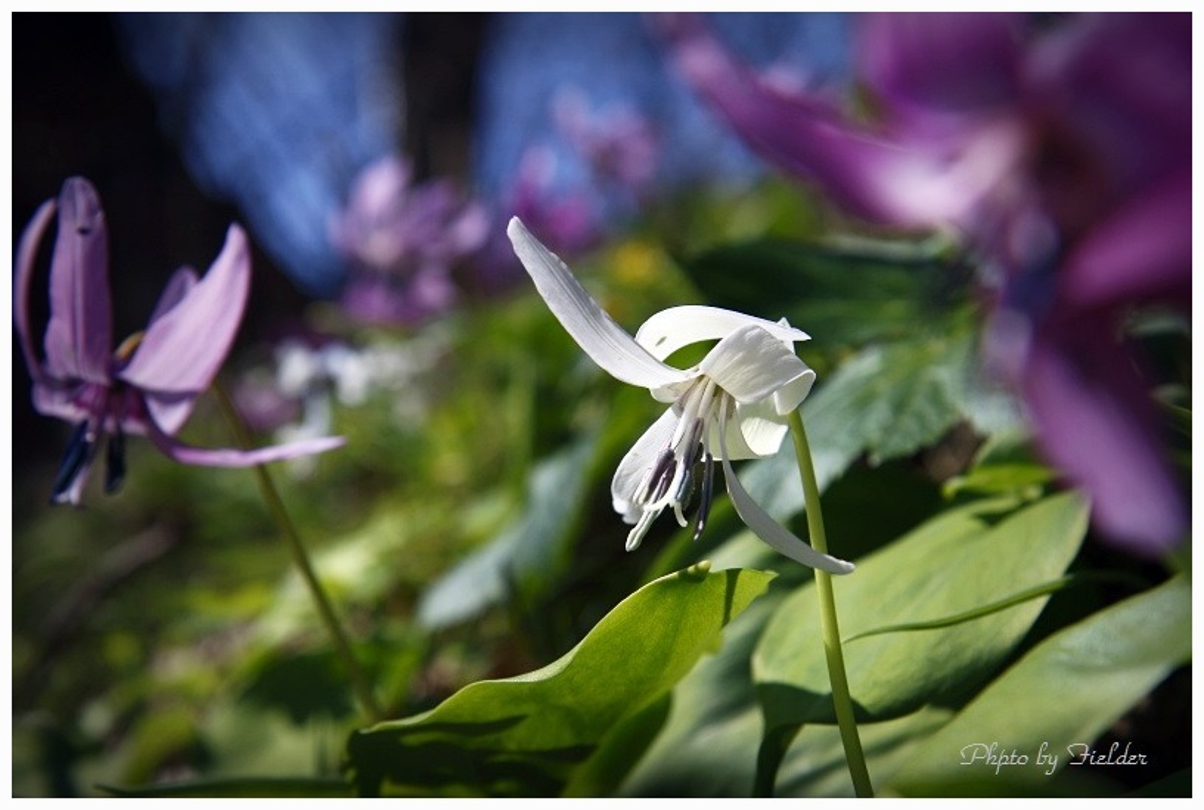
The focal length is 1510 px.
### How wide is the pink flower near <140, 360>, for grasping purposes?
1.8 in.

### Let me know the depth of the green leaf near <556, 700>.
8.1 in.

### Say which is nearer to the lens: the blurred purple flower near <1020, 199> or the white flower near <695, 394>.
The blurred purple flower.

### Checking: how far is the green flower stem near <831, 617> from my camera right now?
7.4 in.

